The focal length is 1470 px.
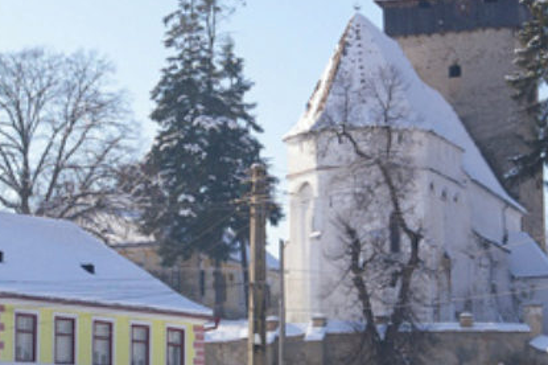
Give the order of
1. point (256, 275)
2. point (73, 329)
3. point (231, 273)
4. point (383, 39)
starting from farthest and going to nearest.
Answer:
point (231, 273) → point (383, 39) → point (73, 329) → point (256, 275)

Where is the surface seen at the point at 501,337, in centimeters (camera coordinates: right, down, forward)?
(751, 513, 4860)

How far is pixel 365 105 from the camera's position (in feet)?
177

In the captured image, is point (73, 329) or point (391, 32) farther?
point (391, 32)

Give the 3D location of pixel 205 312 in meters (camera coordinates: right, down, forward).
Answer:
(-1.91, 3.62, 41.06)

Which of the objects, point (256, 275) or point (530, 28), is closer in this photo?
point (256, 275)

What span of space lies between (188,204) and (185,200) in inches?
10.9

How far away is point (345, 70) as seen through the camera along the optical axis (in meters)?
55.7

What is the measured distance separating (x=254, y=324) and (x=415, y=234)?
834 inches

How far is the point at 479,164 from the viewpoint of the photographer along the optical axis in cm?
6468

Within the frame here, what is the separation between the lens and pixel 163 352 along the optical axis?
39.9 meters

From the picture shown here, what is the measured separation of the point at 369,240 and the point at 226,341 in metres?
6.04

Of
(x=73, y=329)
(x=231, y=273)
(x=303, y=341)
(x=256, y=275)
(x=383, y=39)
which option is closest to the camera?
(x=256, y=275)

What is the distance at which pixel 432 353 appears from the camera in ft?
159

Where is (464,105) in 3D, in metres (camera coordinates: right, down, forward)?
(8.80, -3.58, 67.89)

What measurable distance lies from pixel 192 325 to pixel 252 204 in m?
15.5

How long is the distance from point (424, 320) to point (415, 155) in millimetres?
6500

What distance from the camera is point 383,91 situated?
55.6 metres

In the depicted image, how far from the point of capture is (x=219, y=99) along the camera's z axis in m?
63.5

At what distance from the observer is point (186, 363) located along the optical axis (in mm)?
40755

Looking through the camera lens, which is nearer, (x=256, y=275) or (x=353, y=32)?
(x=256, y=275)

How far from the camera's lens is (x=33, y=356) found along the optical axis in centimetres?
3623

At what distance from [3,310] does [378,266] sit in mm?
15008
